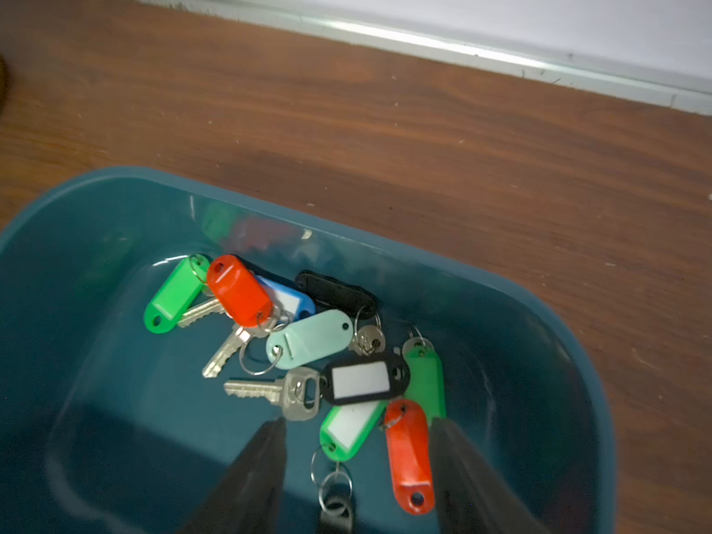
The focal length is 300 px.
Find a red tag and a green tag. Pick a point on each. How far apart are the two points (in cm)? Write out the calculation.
Red tag: at (408, 455), depth ≈ 15.3 cm
Green tag: at (350, 427), depth ≈ 16.1 cm
Offset across the image ≈ 3.1 cm
Depth offset = 16.1 − 15.3 = 0.8 cm
Total distance = √(offset across the image² + depth offset²) = √(3.1² + 0.8²) = 3.2 cm
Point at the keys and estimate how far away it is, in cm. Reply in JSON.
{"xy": [296, 397], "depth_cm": 16.9}
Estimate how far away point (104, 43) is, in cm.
27.9
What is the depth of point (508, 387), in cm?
16.1
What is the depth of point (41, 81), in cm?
26.4
